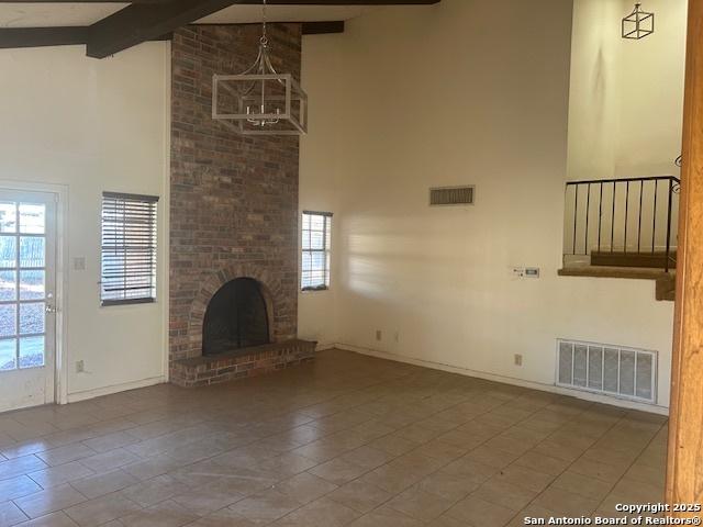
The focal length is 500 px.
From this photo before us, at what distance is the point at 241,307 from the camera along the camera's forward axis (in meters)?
6.57

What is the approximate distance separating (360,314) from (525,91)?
3579 millimetres

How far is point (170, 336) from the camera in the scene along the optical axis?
5.46 metres

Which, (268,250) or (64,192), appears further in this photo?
(268,250)

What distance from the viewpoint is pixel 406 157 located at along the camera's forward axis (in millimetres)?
6555

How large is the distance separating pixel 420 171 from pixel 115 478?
15.5ft

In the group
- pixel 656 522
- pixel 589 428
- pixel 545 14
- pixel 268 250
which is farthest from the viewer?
pixel 268 250

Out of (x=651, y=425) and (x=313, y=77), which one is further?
(x=313, y=77)

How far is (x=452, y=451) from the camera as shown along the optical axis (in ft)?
12.6

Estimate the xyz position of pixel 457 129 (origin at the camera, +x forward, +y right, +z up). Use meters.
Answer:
(6.04, 1.28, 1.62)

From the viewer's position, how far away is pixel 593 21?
226 inches

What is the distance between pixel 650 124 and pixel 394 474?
553cm

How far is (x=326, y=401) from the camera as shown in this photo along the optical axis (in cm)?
498

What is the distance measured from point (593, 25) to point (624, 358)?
3753 mm

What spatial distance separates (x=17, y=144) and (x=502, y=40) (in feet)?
16.4

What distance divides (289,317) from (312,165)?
84.2 inches

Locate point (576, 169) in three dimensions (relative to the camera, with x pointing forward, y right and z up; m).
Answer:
(5.58, 2.50, 1.04)

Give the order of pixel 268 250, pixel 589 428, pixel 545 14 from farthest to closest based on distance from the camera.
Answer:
pixel 268 250 → pixel 545 14 → pixel 589 428

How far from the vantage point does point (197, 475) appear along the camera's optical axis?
334 centimetres

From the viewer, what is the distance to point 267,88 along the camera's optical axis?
5898 mm

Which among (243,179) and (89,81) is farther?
(243,179)

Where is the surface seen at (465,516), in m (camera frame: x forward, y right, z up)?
(2.91, 0.66, -1.47)

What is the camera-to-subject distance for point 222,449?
12.4 feet
